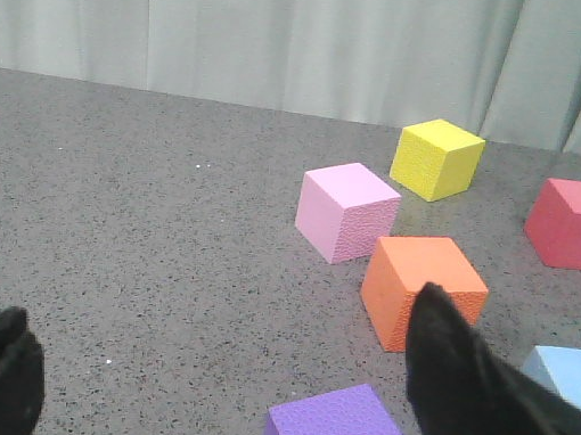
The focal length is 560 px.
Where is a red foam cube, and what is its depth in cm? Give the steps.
Pixel: (564, 227)
Edges: (563, 179), (563, 267)
Span in the image = 267 - 179 = 88 px
Actual span: about 8.1 cm
Distance = focal length * actual span / span in the image = 560 * 8.1 / 88 = 51.5 cm
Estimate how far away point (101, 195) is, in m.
0.536
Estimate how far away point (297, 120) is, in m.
0.726
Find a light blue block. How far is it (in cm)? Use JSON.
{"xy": [566, 370], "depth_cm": 32.9}
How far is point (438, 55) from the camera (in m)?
0.681
